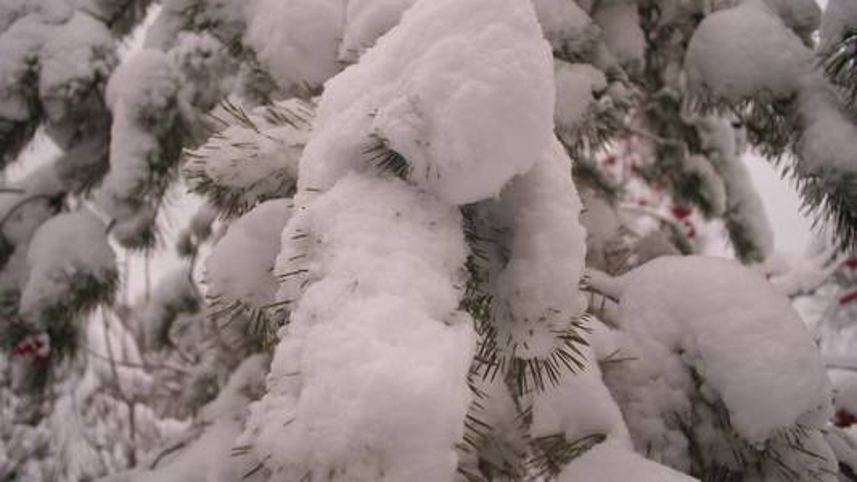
By real-world size, the winner out of the clump of snow @ [541, 256] and the snow drift on foliage @ [730, 339] is the snow drift on foliage.
From the camera's viewpoint, the closer of the snow drift on foliage @ [730, 339] and the clump of snow @ [541, 256] is the clump of snow.
